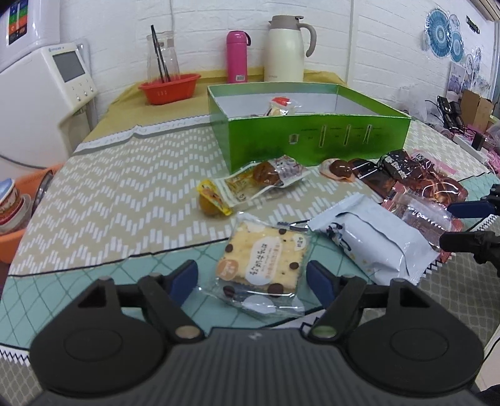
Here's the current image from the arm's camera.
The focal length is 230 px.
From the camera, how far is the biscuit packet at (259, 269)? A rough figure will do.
Its depth is about 15 cm.
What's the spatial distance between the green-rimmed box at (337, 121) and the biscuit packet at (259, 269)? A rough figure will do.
approx 20 cm
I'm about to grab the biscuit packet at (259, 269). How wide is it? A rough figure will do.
Looks like 6 cm.
